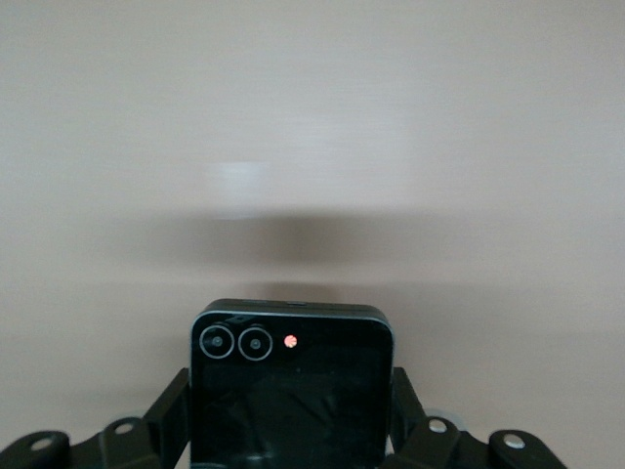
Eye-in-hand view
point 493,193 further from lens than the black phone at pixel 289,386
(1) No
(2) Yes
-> (2)
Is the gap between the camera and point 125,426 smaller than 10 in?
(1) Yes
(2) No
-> (1)
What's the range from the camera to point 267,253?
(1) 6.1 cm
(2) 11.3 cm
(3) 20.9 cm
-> (3)
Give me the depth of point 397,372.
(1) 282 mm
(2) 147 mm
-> (2)
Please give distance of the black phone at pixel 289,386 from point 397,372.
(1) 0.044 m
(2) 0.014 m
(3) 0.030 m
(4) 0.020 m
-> (1)
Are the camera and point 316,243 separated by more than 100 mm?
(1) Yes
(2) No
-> (1)
